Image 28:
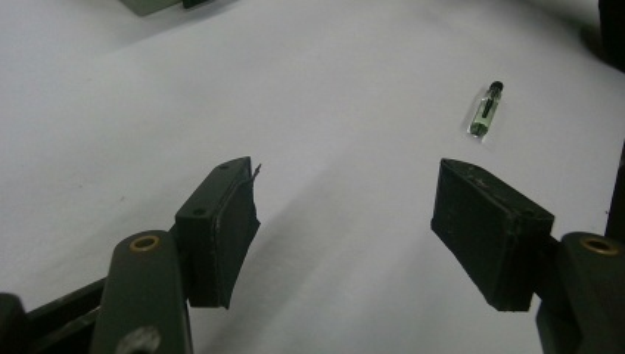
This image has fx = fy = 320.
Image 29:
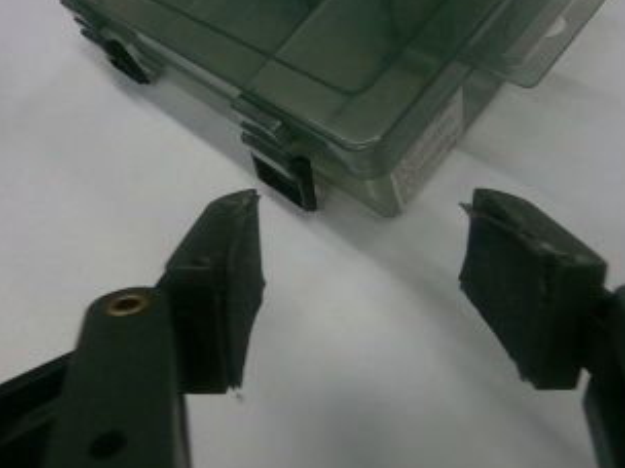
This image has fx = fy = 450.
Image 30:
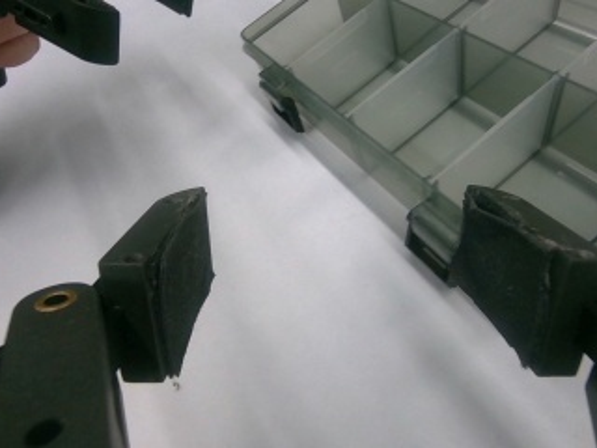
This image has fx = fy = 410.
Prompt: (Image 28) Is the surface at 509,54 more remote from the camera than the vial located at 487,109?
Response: yes

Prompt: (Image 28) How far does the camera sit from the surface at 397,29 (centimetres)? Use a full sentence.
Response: Measured from the camera, the surface at 397,29 is 23.2 cm away.

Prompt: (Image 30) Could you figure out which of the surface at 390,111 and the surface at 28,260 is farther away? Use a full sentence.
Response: Between the surface at 390,111 and the surface at 28,260, the object deeper in the scene is the surface at 28,260.

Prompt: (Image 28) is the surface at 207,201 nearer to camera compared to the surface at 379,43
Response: yes

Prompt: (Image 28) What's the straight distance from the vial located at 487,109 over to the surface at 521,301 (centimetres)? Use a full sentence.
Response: The estimated distance from the surface at 521,301 to the vial located at 487,109 is 15.5 cm.

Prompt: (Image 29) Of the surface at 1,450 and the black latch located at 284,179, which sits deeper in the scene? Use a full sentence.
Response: Of the surface at 1,450 and the black latch located at 284,179, the more distant from the viewpoint is the black latch located at 284,179.

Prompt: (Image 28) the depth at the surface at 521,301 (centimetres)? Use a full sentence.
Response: The image puts the surface at 521,301 at a depth of 7.4 cm.

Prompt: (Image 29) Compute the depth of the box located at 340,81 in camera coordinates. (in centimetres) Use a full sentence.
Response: From the lens, the box located at 340,81 is about 12.2 cm away.

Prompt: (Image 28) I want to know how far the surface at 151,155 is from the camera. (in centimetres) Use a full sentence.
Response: The camera's distance to the surface at 151,155 comes out to 14.0 cm.

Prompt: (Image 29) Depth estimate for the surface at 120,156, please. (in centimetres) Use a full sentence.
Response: Relative to the camera, the surface at 120,156 sits at a depth of 20.5 cm.

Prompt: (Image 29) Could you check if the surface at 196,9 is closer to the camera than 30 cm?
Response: yes

